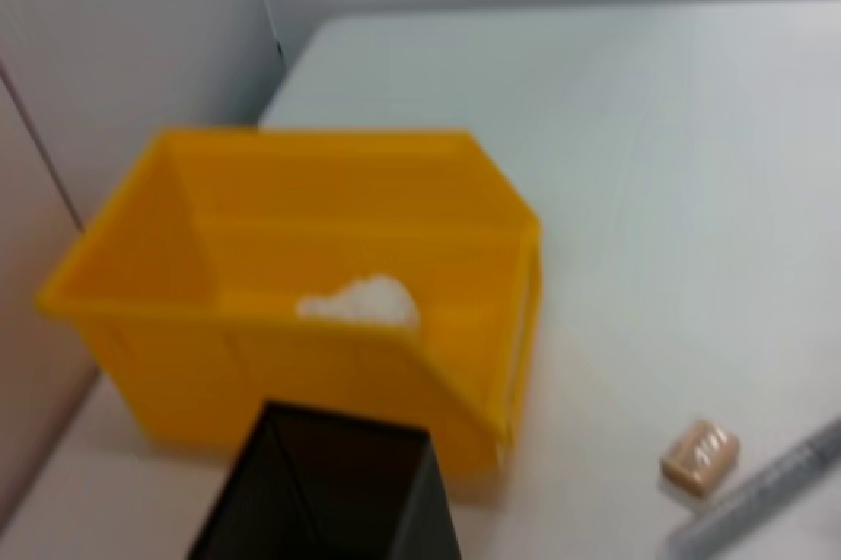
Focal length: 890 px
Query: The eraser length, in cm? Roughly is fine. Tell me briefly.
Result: That's around 3 cm.
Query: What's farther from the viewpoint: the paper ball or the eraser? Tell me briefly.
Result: The paper ball is further.
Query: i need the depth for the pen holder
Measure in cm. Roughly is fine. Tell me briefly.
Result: Around 37 cm.
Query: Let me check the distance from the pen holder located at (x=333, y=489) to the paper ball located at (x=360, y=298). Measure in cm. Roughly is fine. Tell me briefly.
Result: The distance is about 13 cm.
